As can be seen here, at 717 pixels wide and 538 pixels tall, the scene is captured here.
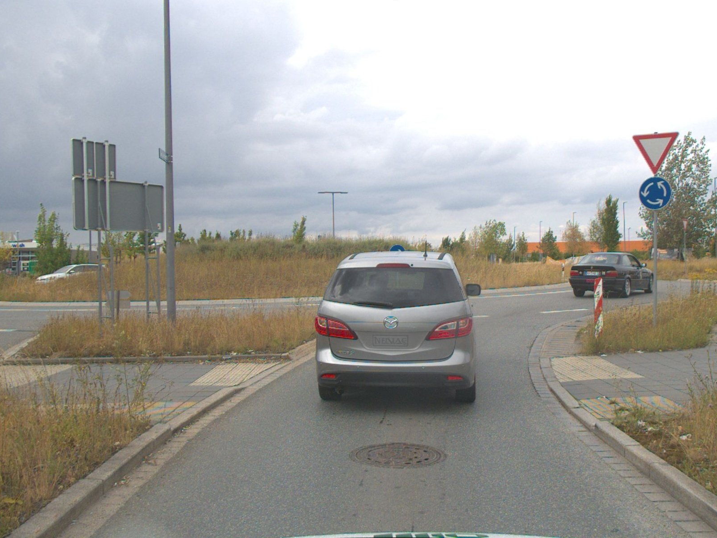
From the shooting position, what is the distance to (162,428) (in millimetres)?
6355

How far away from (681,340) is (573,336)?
2.37 metres

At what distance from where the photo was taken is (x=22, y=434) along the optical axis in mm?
4725

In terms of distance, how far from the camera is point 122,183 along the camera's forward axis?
1379 centimetres

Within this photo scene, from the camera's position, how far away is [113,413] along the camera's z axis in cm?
601

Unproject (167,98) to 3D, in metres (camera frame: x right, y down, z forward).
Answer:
(-3.29, -2.79, 12.62)

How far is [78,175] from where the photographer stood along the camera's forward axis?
1305cm

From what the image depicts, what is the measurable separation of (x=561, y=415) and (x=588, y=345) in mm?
4442

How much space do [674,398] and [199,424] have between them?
16.0 ft

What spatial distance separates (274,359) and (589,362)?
181 inches

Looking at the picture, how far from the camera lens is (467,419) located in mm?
7057

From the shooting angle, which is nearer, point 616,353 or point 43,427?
point 43,427

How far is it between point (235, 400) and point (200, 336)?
390 cm

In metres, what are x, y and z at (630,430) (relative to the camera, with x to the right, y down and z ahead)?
(2.28, 1.29, 5.98)

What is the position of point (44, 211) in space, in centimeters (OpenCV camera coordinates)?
(-2737, -478, 6443)

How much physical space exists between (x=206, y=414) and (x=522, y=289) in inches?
797

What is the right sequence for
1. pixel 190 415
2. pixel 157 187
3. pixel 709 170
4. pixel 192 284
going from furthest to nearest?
pixel 709 170 → pixel 192 284 → pixel 157 187 → pixel 190 415

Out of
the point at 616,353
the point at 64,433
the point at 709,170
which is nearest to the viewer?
the point at 64,433

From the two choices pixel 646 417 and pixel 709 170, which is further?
pixel 709 170

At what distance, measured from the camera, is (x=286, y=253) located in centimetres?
3034

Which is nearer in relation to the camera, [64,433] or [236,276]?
[64,433]

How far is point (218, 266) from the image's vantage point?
28.2 m

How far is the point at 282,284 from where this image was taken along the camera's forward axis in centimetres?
2591
